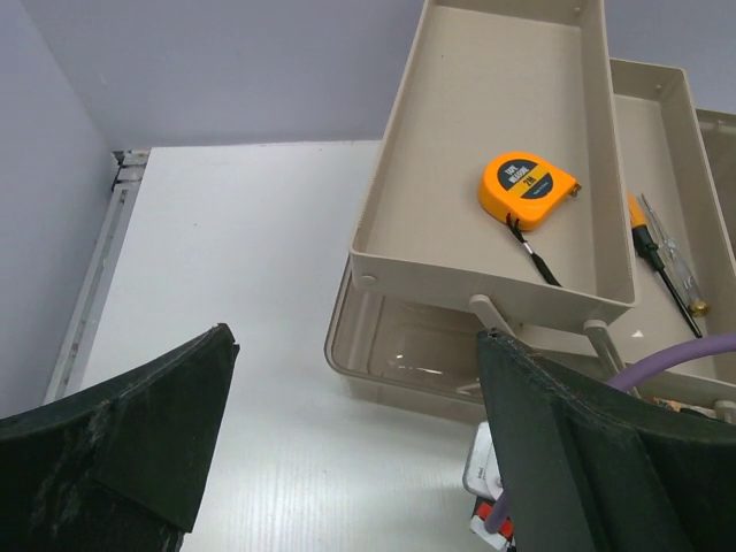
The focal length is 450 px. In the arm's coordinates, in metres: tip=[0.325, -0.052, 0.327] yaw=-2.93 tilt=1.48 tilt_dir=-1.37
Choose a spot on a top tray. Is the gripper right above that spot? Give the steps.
Top tray: at (504, 77)
Going straight down, the gripper lands at: (348, 498)
Offset right in the picture ≈ 0.138 m
Offset up in the picture ≈ 0.328 m
Picture right, in the arm's axes = (cos(yaw), sin(yaw)) = (cos(-2.93), sin(-2.93)) = (-0.978, -0.210)
Picture up, in the arm's axes = (-sin(yaw), cos(yaw)) = (0.210, -0.978)
Move = offset right × picture right + offset up × picture up = 0.138 × (-0.978, -0.210) + 0.328 × (0.210, -0.978) = (-0.066, -0.350) m
New position = tip + move = (0.325, -0.052) + (-0.066, -0.350) = (0.259, -0.402) m
Distance to move = √((-0.066)² + (-0.350)²) = 0.356 m
Lined up (within 0.02 m)? 0.356 ≥ 0.02, so no
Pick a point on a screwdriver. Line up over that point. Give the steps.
Screwdriver: at (645, 246)
Going straight down, the gripper lands at: (348, 498)
Offset right in the picture ≈ 0.255 m
Offset up in the picture ≈ 0.178 m
Picture right, in the arm's axes = (cos(yaw), sin(yaw)) = (cos(-2.93), sin(-2.93)) = (-0.978, -0.210)
Picture up, in the arm's axes = (-sin(yaw), cos(yaw)) = (0.210, -0.978)
Move = offset right × picture right + offset up × picture up = 0.255 × (-0.978, -0.210) + 0.178 × (0.210, -0.978) = (-0.212, -0.228) m
New position = tip + move = (0.325, -0.052) + (-0.212, -0.228) = (0.113, -0.280) m
Distance to move = √((-0.212)² + (-0.228)²) = 0.311 m
Lined up before the move (within 0.02 m)? 0.311 ≥ 0.02, so no
